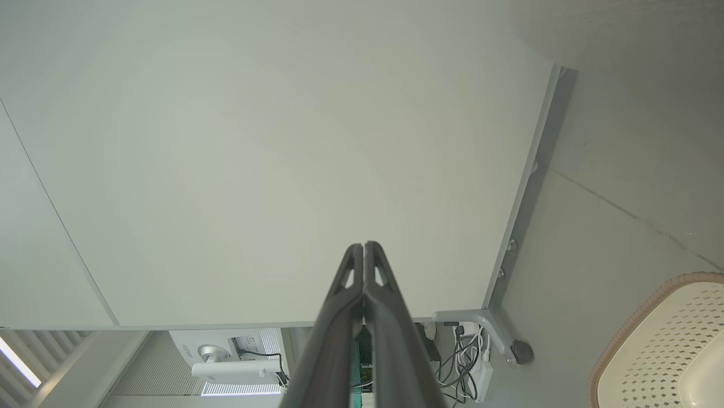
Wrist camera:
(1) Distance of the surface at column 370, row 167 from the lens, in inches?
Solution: It's roughly 26.2 in from the lens.
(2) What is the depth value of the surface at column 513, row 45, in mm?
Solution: Approximately 560 mm.
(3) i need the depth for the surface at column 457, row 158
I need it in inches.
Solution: Depth: 26.4 in.
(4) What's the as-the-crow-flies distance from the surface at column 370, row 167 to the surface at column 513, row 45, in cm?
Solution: 39.0 cm
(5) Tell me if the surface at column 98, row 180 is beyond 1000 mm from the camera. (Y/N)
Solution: N.
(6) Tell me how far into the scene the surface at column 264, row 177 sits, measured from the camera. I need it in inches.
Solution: Depth: 25.9 in.
